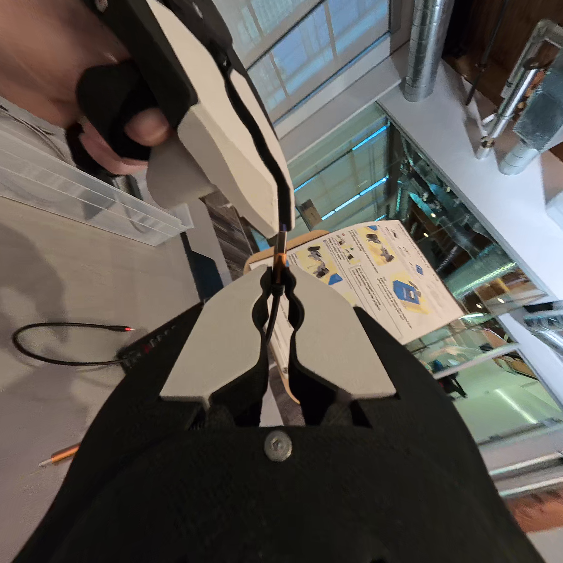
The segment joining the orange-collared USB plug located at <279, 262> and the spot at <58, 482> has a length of thirty-one centimetres.
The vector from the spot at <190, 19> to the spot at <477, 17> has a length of four hundred six centimetres.
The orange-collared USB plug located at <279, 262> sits thirteen centimetres from the camera.
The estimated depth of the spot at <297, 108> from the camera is three hundred four centimetres.
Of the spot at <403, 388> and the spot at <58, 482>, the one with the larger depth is the spot at <58, 482>.
